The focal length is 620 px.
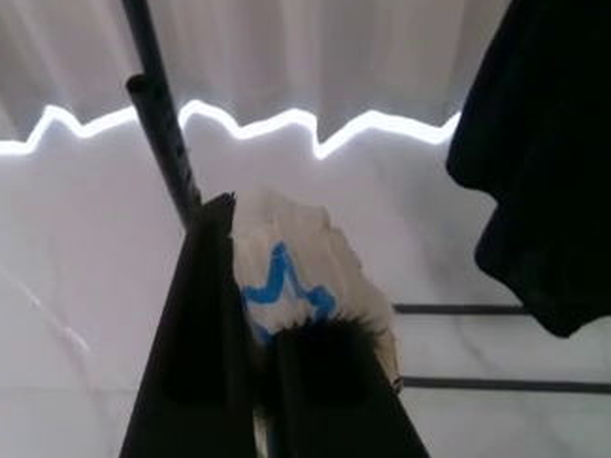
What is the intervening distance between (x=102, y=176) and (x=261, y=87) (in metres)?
0.421

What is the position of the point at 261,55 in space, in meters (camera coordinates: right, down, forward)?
(-0.102, -0.379, 1.353)

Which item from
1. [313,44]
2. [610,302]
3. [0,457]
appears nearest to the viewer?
[610,302]

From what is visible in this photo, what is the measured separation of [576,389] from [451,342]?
0.217m

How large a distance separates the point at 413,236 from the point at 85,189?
73.0 centimetres

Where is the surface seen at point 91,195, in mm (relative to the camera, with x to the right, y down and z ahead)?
(-493, -78, 1357)

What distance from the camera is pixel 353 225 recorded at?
1.342 meters

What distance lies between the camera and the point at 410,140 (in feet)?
4.711

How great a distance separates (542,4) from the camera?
626mm

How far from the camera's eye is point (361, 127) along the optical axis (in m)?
1.452

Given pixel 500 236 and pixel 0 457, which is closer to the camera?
pixel 500 236

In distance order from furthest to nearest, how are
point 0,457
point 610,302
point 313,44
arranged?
point 313,44 → point 0,457 → point 610,302

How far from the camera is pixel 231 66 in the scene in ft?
4.489

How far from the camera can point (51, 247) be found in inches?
51.24

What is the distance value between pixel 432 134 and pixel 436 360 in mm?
510

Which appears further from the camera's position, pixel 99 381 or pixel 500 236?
pixel 99 381

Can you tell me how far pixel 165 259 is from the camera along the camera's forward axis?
4.220ft

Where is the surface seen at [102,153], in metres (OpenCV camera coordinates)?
(-0.480, -0.179, 1.400)

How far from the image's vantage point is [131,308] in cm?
124.8

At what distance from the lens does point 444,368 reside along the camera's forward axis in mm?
1216

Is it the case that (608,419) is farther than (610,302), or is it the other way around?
(608,419)

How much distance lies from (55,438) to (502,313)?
2.931ft

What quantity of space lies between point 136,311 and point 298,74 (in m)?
0.645
